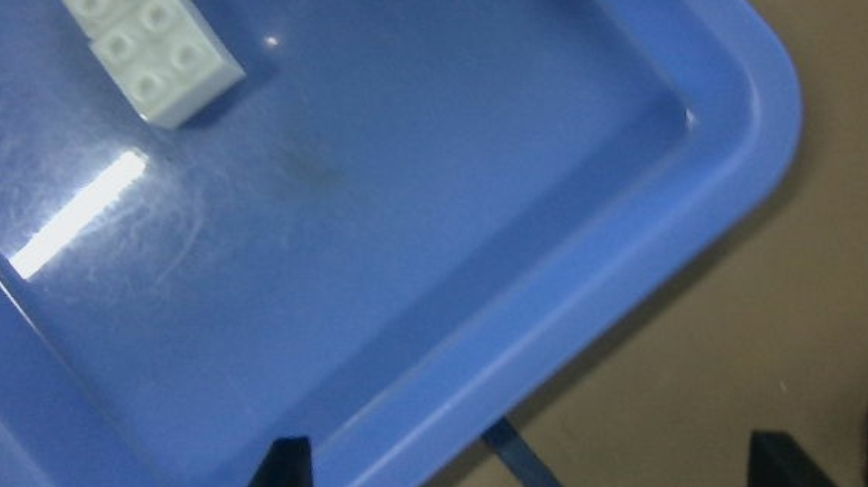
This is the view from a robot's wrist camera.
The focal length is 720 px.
the block near column 167, row 60 left-right offset ... left 4.3 inches
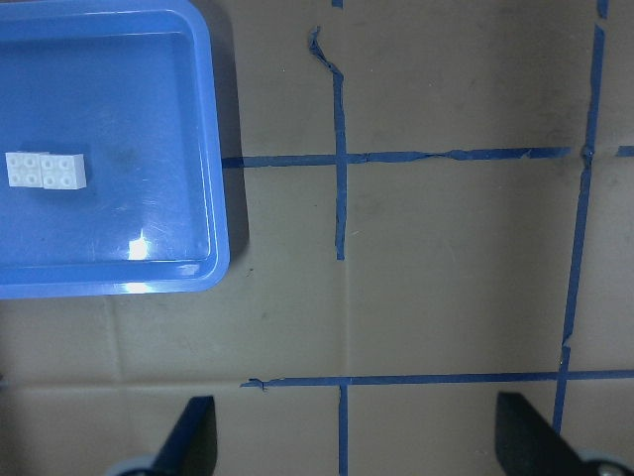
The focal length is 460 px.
the block near column 62, row 171 left-right offset ... left 9.9 inches
